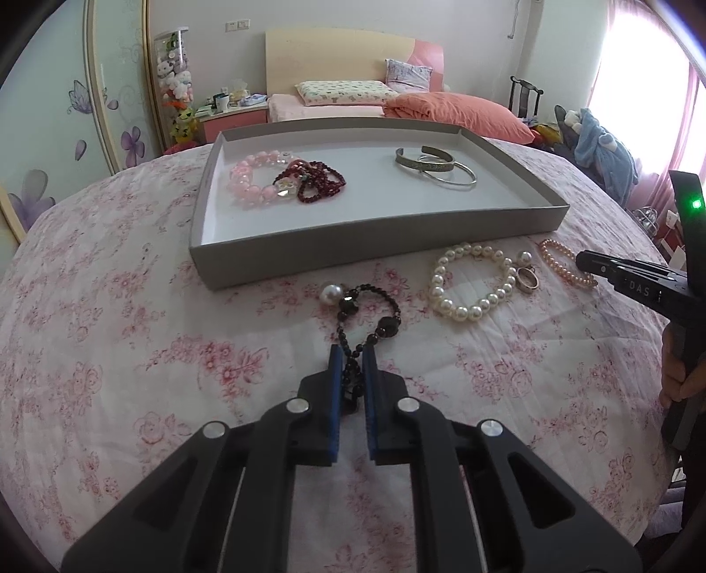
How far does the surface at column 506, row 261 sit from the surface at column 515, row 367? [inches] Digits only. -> 3.2
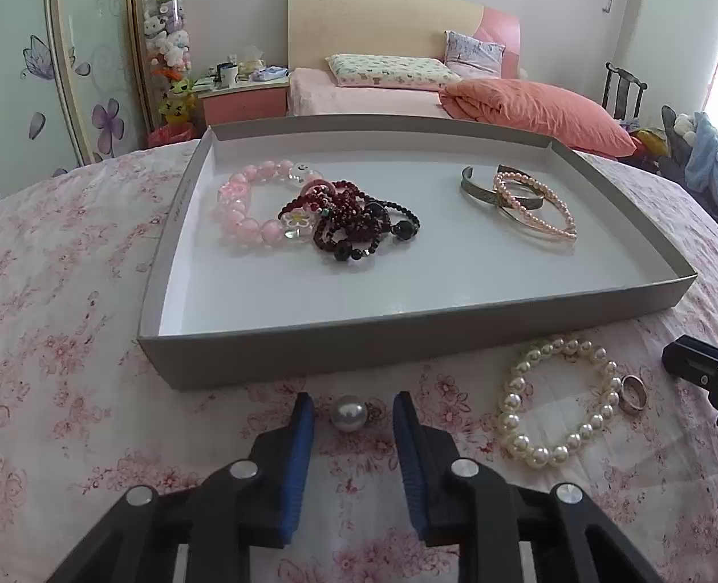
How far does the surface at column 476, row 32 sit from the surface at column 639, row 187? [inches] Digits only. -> 80.0
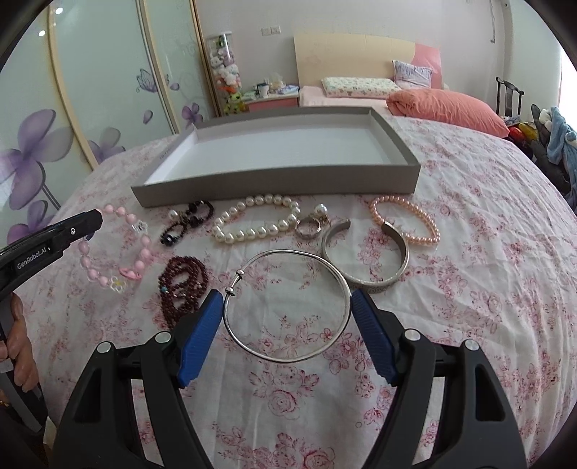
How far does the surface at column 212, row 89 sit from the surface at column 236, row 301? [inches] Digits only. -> 92.7
